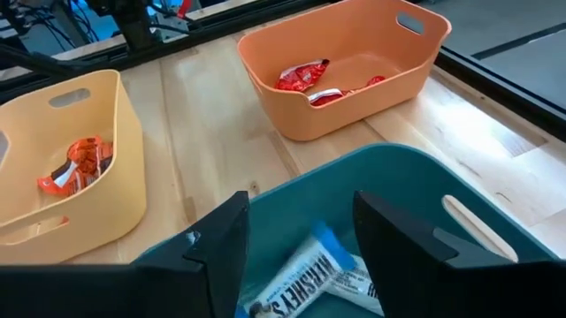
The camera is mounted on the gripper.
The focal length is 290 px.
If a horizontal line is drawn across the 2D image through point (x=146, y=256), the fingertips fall above it.
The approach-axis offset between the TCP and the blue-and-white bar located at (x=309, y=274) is 59mm.
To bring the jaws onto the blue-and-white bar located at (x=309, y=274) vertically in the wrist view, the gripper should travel 88mm down.
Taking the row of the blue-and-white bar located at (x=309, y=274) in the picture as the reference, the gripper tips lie above it.
